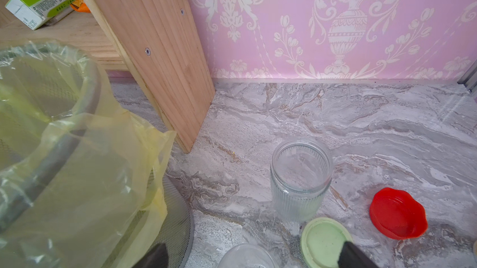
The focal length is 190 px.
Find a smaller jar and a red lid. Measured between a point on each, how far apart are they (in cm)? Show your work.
Smaller jar: pixel (301, 168), depth ≈ 24.2 cm
Red lid: pixel (396, 212), depth ≈ 31.4 cm
Difference across the image ≈ 19.1 cm
Depth difference = 31.4 − 24.2 = 7.2 cm
Straight-line distance = √(difference across the image² + depth difference²) = √(19.1² + 7.2²) = 20.4 cm
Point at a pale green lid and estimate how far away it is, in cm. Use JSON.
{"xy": [325, 236], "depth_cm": 30.7}
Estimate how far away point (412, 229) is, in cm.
29.9
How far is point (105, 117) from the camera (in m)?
0.131
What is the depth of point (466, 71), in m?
0.478
